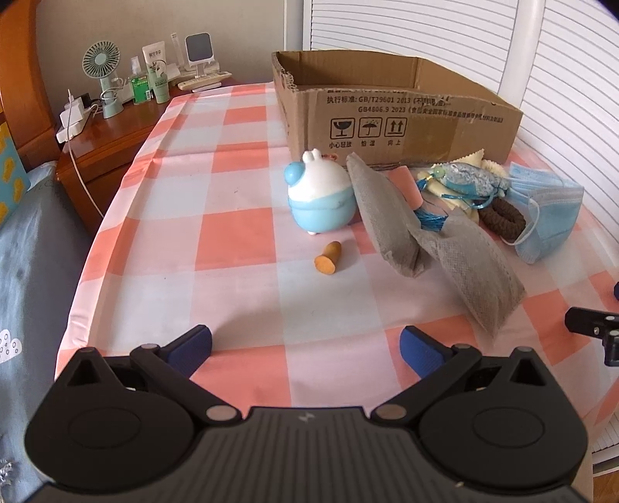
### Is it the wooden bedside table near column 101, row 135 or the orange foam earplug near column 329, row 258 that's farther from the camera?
wooden bedside table

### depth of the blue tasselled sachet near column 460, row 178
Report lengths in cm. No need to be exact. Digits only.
20

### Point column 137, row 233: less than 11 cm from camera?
No.

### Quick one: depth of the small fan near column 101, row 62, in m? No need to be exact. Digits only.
0.43

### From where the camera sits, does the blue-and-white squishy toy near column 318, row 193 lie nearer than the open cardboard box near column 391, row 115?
Yes.

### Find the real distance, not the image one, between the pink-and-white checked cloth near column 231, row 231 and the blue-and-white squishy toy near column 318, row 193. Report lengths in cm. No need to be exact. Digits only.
7

